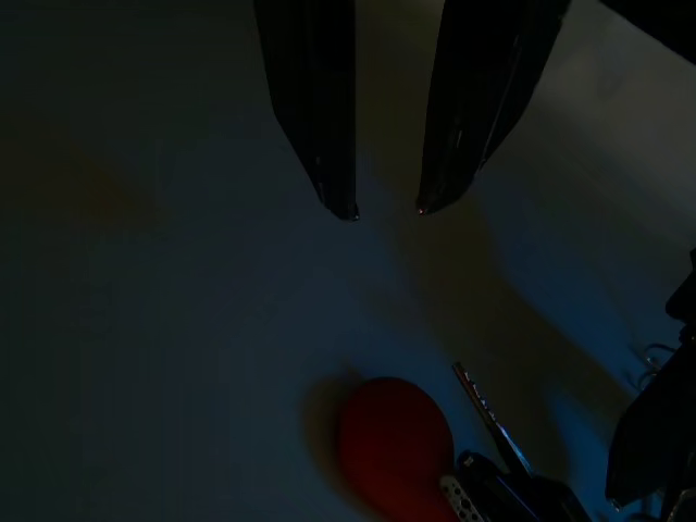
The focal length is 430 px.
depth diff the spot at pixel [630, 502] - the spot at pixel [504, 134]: 0.087 m
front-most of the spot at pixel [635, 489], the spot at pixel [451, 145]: the spot at pixel [451, 145]
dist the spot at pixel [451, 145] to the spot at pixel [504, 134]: 0.010 m
